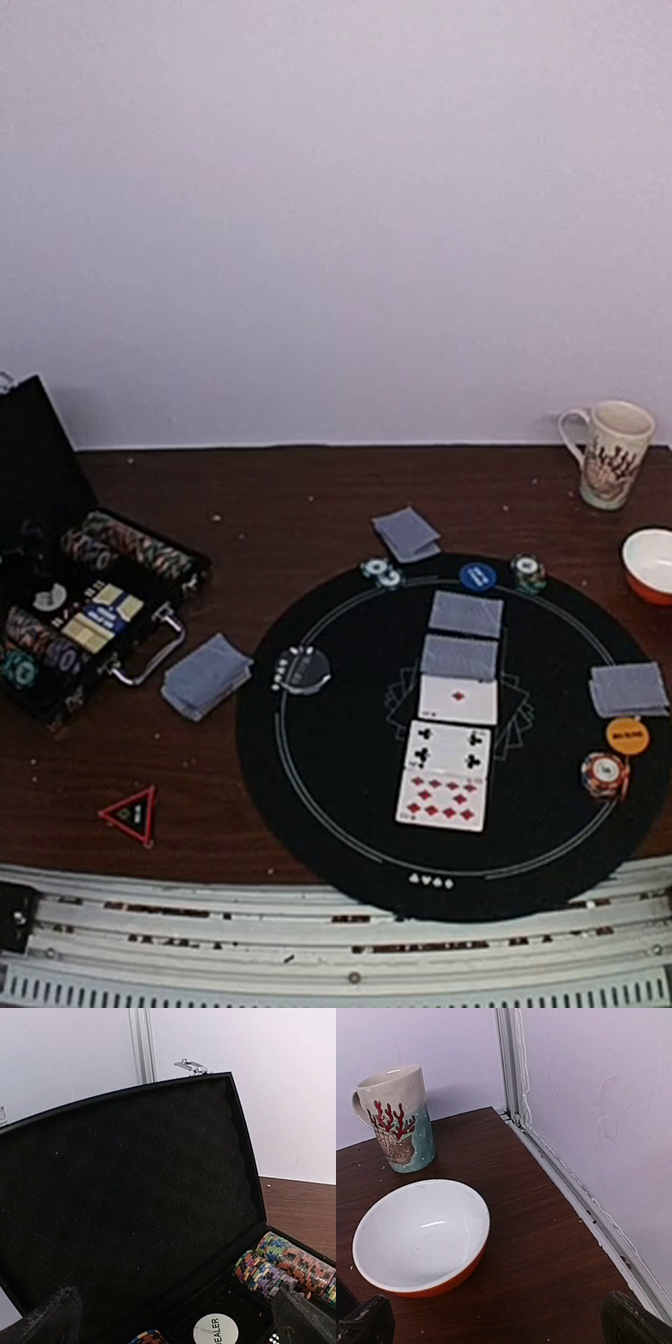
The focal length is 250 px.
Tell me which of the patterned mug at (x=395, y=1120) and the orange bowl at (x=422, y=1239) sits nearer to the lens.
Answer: the orange bowl
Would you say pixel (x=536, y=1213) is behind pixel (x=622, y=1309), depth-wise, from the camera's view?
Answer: yes
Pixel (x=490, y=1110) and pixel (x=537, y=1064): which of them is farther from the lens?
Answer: pixel (x=490, y=1110)
